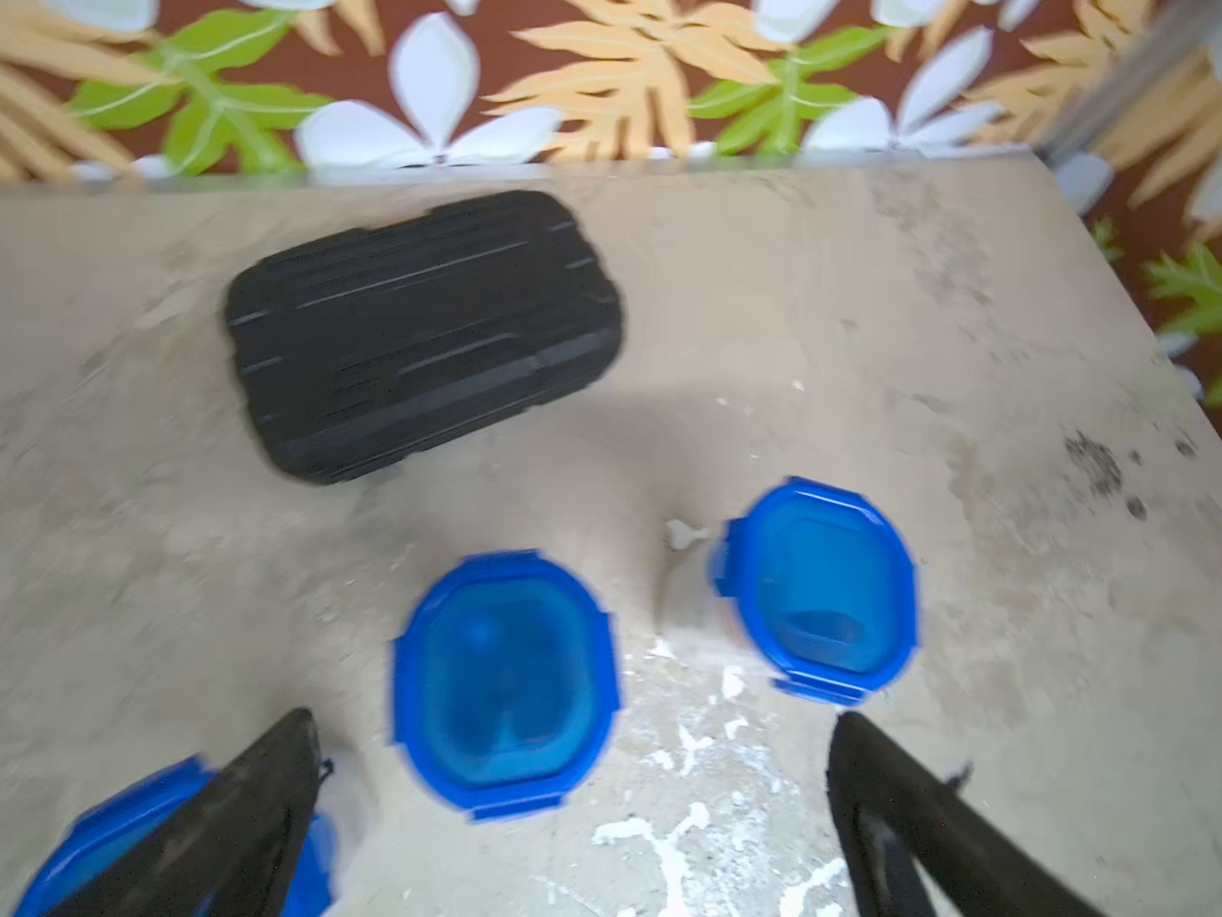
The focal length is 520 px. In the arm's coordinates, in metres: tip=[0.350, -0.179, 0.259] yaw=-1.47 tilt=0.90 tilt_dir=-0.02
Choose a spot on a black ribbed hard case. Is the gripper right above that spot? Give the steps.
Black ribbed hard case: at (422, 330)
Spot straight below the gripper: (530, 721)
Offset right in the picture ≈ -0.069 m
Offset up in the picture ≈ 0.204 m
Picture right, in the arm's axes = (cos(yaw), sin(yaw)) = (cos(-1.47), sin(-1.47)) = (0.101, -0.995)
Picture up, in the arm's axes = (-sin(yaw), cos(yaw)) = (0.995, 0.101)
Move = offset right × picture right + offset up × picture up = -0.069 × (0.101, -0.995) + 0.204 × (0.995, 0.101) = (0.196, 0.089) m
New position = tip + move = (0.350, -0.179) + (0.196, 0.089) = (0.546, -0.090) m
Length of the move = √(0.196² + 0.089²) = 0.215 m
Lined up (within 0.02 m)? 0.215 ≥ 0.02, so no
